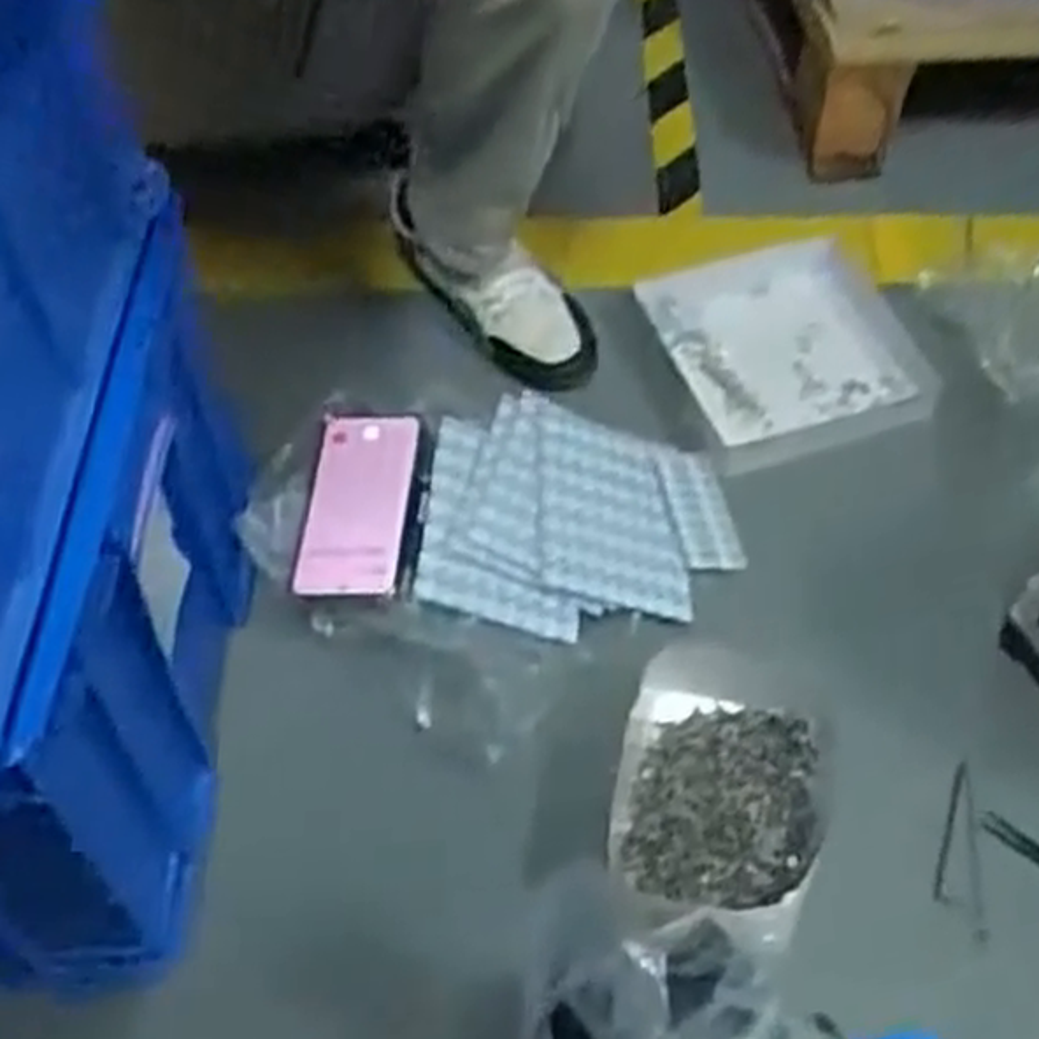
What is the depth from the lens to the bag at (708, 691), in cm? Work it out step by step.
Edge pixels: (748, 653), (748, 950)
Actual size across the line of sight ≈ 19.6 cm
Size in pixels = 950 - 653 = 297 px
Focal length ≈ 1320 px
Distance from the camera = focal length · actual size / size in pixels = 1320 · 19.6 / 297 = 87.1 cm
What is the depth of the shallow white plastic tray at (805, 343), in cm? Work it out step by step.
Edge pixels: (635, 285), (932, 409)
Actual size across the line of sight ≈ 28.2 cm
Size in pixels = √((932 - 635)² + (409 - 285)²) = 322 px
Distance from the camera = focal length · actual size / size in pixels = 1320 · 28.2 / 322 = 115.6 cm
